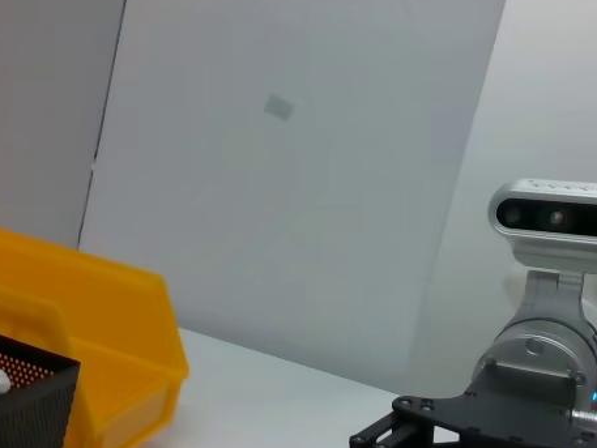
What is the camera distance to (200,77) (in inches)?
35.18

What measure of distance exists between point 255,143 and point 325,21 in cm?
14.9

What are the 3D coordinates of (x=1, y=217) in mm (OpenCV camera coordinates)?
(-285, -6, 756)

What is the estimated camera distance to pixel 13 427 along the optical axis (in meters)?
0.326

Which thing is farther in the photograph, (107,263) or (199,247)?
(199,247)

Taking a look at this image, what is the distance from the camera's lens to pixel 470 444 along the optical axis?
375 millimetres

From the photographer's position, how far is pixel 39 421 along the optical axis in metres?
0.346

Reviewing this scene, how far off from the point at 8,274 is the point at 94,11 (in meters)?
0.374

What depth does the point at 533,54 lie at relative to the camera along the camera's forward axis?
265.2 centimetres

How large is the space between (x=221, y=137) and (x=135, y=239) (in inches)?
6.18

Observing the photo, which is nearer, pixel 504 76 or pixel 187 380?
pixel 187 380

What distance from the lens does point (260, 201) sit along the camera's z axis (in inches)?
35.18

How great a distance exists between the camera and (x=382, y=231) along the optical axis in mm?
873

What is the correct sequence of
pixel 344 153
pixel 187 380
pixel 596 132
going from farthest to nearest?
pixel 596 132 → pixel 344 153 → pixel 187 380

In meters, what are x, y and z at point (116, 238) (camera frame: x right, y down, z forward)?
(-0.213, 0.017, 0.923)

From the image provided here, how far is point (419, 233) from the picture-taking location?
867mm

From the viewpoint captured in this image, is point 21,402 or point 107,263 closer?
point 21,402

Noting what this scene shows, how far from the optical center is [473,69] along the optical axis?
2.791 feet

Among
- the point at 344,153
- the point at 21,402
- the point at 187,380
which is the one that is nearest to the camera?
the point at 21,402

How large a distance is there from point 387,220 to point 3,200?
1.303ft

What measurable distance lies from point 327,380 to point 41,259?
0.360 m

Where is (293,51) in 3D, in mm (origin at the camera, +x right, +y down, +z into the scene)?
(-6, -187, 876)

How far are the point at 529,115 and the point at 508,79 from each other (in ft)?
0.451
